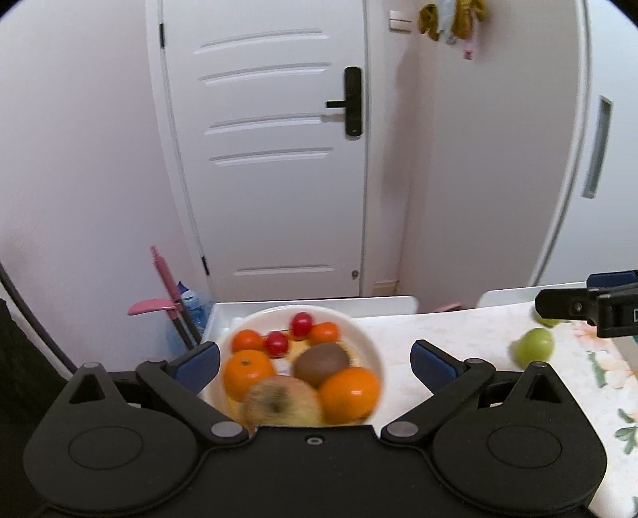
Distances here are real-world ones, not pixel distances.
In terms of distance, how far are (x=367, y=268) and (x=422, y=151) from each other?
62.9 centimetres

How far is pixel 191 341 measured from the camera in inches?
23.93

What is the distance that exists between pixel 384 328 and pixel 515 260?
0.37 metres

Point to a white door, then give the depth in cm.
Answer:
(275, 159), 111.4 cm

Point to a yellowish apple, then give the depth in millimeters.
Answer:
(280, 405), 238 millimeters

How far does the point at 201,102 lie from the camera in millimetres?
969

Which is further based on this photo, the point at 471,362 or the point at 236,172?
the point at 236,172

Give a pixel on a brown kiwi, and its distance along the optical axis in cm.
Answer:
[321, 362], 29.9 cm

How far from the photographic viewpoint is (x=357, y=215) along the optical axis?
1.25 meters

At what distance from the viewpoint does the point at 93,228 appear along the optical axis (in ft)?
2.30

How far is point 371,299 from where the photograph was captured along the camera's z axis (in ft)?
1.30

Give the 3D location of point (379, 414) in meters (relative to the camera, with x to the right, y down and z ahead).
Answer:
(0.078, 0.146, 0.292)

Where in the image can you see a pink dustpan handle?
(167,275)

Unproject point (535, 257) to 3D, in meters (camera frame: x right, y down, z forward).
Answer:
(0.429, -0.041, 0.441)

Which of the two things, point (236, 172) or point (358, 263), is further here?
point (358, 263)

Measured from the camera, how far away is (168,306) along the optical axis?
0.52m

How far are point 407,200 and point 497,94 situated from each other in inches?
28.96

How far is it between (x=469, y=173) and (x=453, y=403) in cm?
76.4

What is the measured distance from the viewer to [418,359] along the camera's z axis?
0.13m

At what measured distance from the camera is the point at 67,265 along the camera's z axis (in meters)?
0.60

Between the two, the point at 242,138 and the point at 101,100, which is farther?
the point at 242,138

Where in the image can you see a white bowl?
[361, 338]
